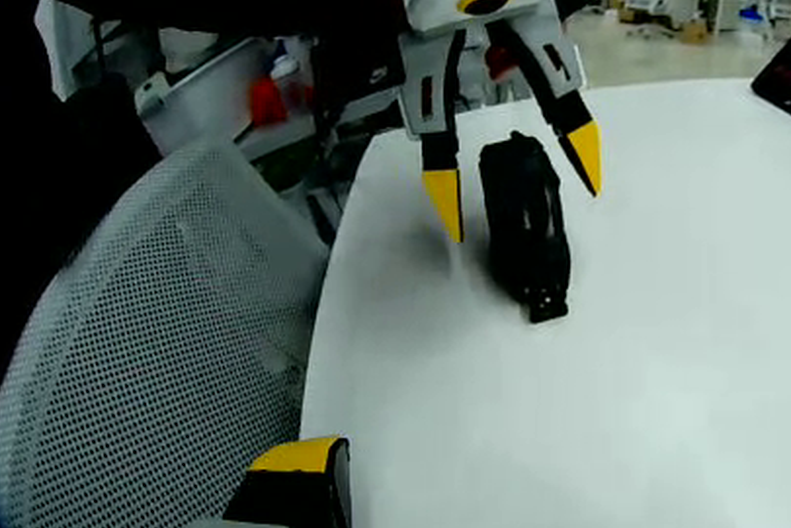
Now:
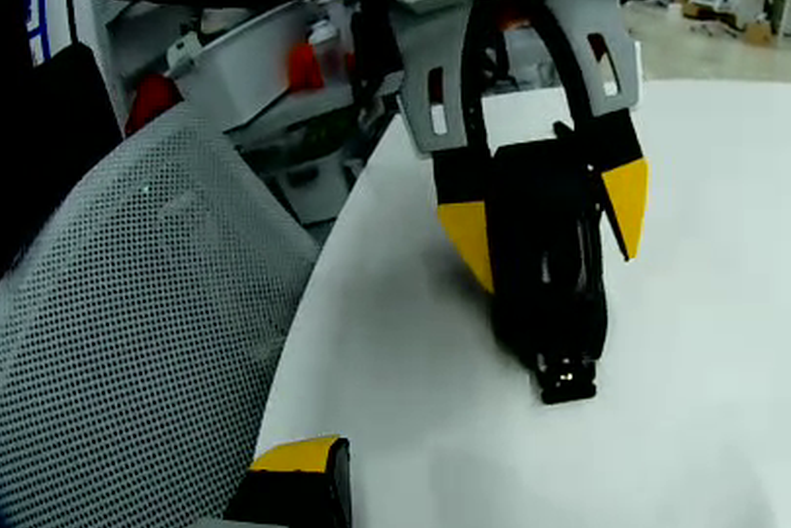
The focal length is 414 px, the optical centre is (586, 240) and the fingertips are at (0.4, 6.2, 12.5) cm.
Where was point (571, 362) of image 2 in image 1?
[548, 290]
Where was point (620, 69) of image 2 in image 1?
[567, 64]
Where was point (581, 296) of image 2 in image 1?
[551, 240]
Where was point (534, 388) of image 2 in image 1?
[521, 313]
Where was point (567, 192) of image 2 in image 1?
[535, 168]
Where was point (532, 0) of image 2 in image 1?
[502, 27]
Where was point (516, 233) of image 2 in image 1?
[501, 189]
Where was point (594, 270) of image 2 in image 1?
[559, 225]
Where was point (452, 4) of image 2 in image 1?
[448, 32]
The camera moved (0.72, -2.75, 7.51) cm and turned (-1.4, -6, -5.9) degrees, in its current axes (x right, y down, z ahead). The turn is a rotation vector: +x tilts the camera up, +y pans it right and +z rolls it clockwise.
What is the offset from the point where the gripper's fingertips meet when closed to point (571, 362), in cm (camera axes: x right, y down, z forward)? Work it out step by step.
Match in image 1: (548, 290)
Lens distortion: small
Without the rotation = (548, 290) rotated by (1.4, 6, 5.9) degrees = (587, 278)
Shift in y = 278 - 362 = -84 px
Pixels from centre = 278 - 240 = 38 px
Depth = (focal length · move down - pixels from centre · move ahead) / shift = (414 · (-2.75) - 38 · 7.51) / (-84) = (-1138.5 - 285.38) / (-84) = -1423.88 / (-84) = 17.0 cm
Right of the camera ≈ -0.6 cm
Down from the camera ≈ 5.2 cm
Offset = (right, down, depth) - fingertips = (-0.6, 5.2, 17.0) - (0.4, 6.2, 12.5) = (-1.0, -1.0, 4.5) cm
Between the fingers? no
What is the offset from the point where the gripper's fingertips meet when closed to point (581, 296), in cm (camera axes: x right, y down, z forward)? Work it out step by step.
Match in image 1: (551, 240)
Lens distortion: small
Without the rotation = (551, 240) rotated by (1.4, 6, 5.9) degrees = (595, 229)
Shift in y = 229 - 296 = -67 px
Pixels from centre = 229 - 240 = -11 px
Depth = (focal length · move down - pixels from centre · move ahead) / shift = (414 · (-2.75) - (-11) · 7.51) / (-67) = (-1138.5 - (-82.61)) / (-67) = -1055.89 / (-67) = 15.8 cm
Right of the camera = (x - centre x) · depth / focal length = (581 - 586) · 15.8 / 414 = -0.2 cm
Down from the camera = (y - centre y) · depth / focal length = (296 - 240) · 15.8 / 414 = 2.1 cm
Offset = (right, down, depth) - fingertips = (-0.2, 2.1, 15.8) - (0.4, 6.2, 12.5) = (-0.6, -4.1, 3.3) cm
Between the fingers? no
